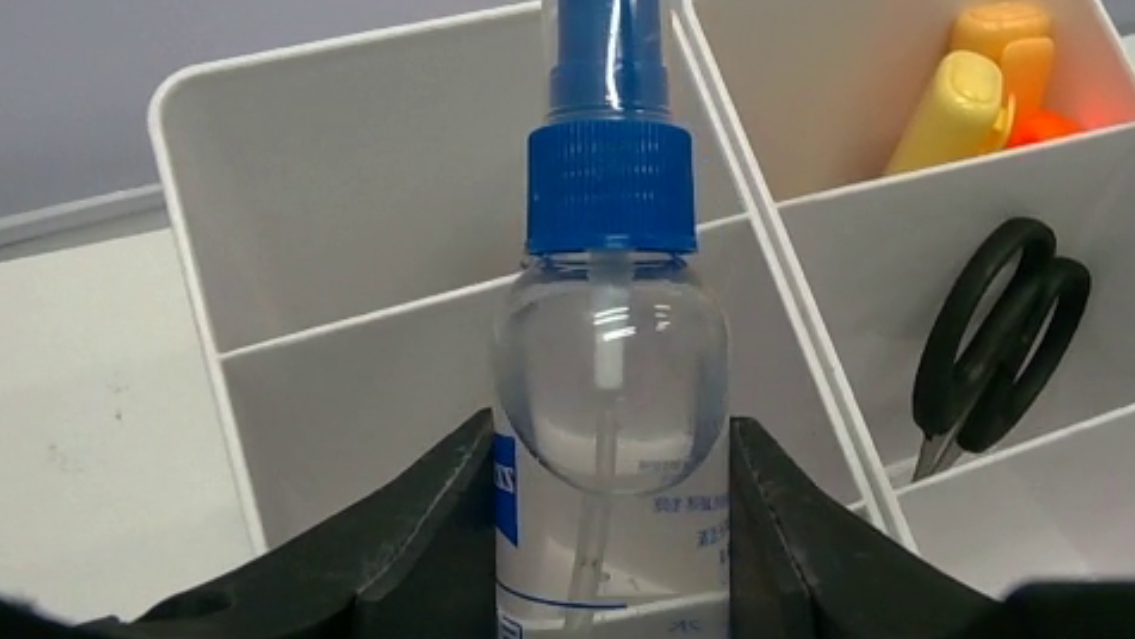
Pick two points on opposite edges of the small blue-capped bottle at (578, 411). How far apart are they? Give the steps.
Actual size ≈ 2.9 cm
Edge pixels: (497, 412), (726, 410)
Size in pixels = √((726 - 497)² + (412 - 410)²) = 229 px
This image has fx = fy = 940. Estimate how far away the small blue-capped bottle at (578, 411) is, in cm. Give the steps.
Depth = focal length × actual size / size in pixels = 940 × 2.9 / 229 = 11.9 cm
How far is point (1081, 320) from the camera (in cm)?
23.0
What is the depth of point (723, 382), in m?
0.120
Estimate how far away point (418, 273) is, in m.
0.195
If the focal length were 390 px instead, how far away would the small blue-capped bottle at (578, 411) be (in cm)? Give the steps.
Depth = focal length × actual size / size in pixels = 390 × 2.9 / 229 = 4.9 cm
